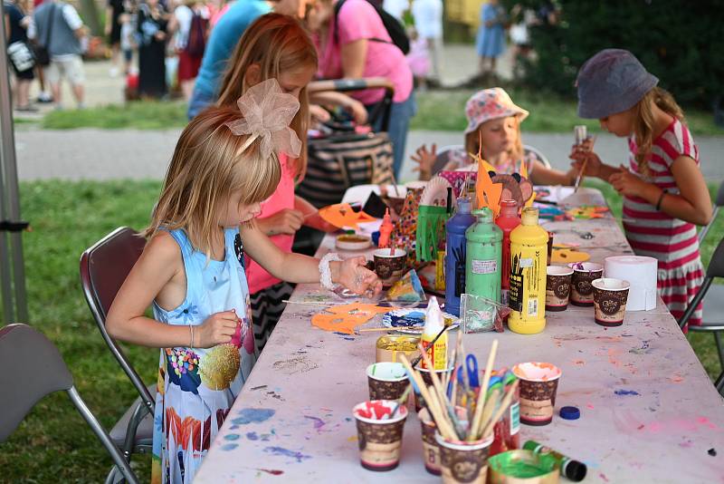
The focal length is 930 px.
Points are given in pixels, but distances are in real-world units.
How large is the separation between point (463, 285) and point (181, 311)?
28.5 inches

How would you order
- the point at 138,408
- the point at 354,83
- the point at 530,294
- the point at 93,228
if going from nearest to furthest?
the point at 530,294
the point at 138,408
the point at 354,83
the point at 93,228

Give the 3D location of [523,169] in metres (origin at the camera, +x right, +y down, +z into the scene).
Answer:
(0.52, -0.23, 2.96)

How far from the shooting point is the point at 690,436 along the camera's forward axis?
5.58 ft

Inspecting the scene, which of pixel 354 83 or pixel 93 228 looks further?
pixel 93 228

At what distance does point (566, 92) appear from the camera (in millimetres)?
12289

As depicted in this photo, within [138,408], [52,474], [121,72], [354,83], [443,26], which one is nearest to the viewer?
[138,408]

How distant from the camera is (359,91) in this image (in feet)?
17.5

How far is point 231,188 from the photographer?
2279 millimetres

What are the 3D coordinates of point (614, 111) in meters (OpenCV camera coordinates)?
(0.97, -0.50, 3.56)

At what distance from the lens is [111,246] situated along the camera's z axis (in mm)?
2807

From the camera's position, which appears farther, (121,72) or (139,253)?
(121,72)

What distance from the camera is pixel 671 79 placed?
1115 centimetres

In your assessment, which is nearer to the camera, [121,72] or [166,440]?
[166,440]

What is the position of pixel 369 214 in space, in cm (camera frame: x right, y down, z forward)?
(3, -11, 360)

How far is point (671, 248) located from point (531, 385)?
221 centimetres

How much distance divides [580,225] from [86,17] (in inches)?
777

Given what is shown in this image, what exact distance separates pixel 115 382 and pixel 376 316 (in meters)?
2.23

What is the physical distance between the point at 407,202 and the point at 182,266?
856mm

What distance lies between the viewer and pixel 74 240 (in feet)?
22.1

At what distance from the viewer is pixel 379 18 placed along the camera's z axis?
555 centimetres

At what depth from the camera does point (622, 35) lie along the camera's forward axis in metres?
11.2

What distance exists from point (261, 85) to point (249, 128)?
109 mm
